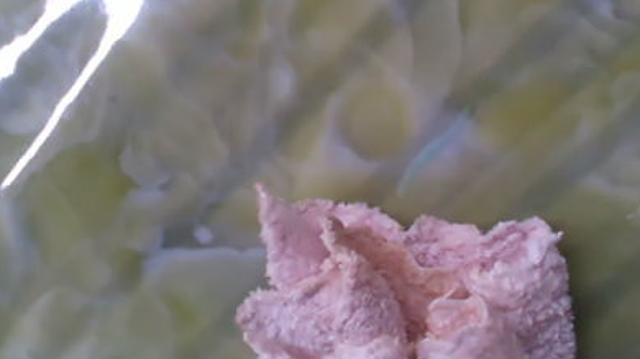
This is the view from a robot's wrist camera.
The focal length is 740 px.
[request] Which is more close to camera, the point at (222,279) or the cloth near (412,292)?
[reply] cloth near (412,292)
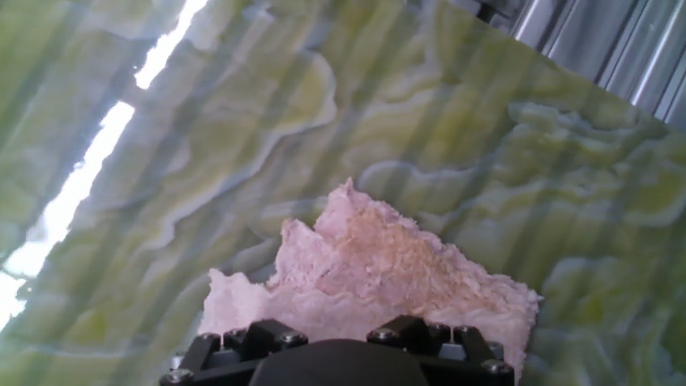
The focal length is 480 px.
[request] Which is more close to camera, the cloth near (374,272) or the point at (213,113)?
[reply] cloth near (374,272)
